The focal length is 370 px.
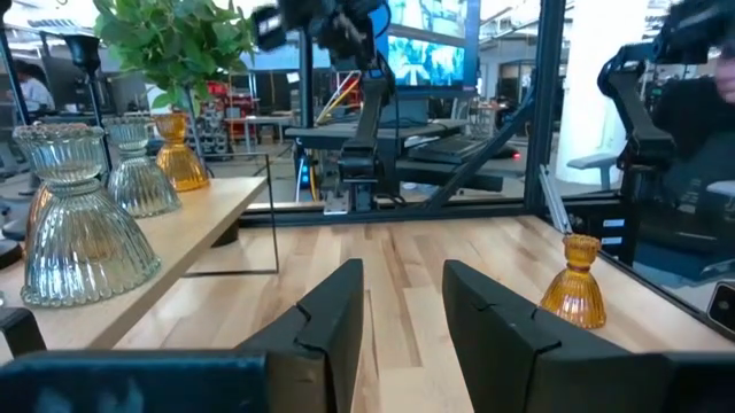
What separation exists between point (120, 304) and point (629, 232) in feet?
3.171

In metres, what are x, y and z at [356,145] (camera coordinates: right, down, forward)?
(-0.028, -0.128, 0.732)

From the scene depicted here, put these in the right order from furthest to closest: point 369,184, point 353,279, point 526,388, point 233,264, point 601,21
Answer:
point 601,21, point 369,184, point 233,264, point 353,279, point 526,388

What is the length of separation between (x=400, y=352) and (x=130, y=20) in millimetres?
531

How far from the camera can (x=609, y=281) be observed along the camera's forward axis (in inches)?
19.25

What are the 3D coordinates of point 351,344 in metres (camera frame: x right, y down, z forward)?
(-0.004, 0.029, 0.081)

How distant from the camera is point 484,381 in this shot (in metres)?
0.078

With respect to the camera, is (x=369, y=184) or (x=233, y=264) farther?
(x=369, y=184)

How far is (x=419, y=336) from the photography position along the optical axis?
0.385 m

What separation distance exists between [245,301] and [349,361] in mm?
414

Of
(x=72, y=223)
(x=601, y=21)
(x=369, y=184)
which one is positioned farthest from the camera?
(x=601, y=21)

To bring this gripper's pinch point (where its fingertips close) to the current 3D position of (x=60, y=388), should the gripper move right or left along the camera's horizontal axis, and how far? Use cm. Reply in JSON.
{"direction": "left", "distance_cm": 4.0}

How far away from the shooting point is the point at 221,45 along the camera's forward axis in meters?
0.559

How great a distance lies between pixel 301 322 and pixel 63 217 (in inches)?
10.37

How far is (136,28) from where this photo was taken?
0.488 metres

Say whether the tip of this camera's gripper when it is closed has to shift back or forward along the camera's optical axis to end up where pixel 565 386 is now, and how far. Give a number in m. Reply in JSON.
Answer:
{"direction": "back", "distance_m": 0.059}

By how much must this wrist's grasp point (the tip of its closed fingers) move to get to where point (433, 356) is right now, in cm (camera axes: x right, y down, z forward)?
(5.1, 12.3, 25.1)

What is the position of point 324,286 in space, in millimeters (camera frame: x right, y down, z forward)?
(-11, 17, 85)

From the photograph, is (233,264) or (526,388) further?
(233,264)

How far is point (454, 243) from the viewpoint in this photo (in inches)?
23.31

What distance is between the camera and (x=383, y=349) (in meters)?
0.371

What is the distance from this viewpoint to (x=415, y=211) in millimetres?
726

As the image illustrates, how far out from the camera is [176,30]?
502 mm

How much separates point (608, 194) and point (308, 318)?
3.074 feet

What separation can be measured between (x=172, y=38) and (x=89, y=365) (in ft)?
1.935

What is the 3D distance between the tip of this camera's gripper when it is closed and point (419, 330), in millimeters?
308

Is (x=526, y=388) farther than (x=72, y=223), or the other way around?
(x=72, y=223)
